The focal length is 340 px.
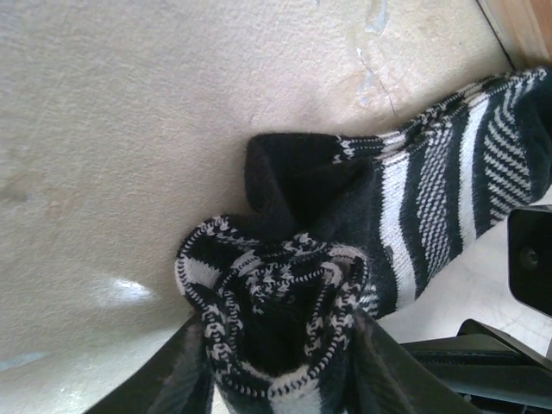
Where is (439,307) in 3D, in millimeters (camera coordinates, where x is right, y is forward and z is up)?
(98, 195, -60)

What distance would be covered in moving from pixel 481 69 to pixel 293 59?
95mm

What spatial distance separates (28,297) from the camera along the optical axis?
73 mm

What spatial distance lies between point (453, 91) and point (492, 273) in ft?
0.497

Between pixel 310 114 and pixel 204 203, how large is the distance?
0.040m

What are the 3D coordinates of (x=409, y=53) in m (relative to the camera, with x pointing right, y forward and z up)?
(0.046, 0.111, 0.051)

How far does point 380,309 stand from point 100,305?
0.102 metres

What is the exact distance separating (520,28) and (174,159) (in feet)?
0.437

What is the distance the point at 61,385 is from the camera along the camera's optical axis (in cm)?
8.5

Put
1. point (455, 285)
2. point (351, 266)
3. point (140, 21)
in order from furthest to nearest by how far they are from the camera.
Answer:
point (455, 285)
point (351, 266)
point (140, 21)

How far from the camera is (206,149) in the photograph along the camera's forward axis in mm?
84

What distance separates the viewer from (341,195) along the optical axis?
93mm

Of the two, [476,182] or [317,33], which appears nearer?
[317,33]

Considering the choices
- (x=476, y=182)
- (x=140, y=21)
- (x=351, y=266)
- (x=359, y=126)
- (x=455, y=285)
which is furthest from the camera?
(x=455, y=285)

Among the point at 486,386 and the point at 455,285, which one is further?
the point at 455,285

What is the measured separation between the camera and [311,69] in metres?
0.093

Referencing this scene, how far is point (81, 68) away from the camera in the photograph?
6.5 cm

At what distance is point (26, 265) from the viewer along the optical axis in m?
0.071

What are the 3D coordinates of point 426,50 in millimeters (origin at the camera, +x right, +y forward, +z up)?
(53, 115, 54)

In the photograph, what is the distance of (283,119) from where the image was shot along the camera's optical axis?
3.68 inches

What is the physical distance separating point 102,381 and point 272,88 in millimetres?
92

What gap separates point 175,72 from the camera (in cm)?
7.4

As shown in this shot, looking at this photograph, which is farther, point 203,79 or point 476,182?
point 476,182
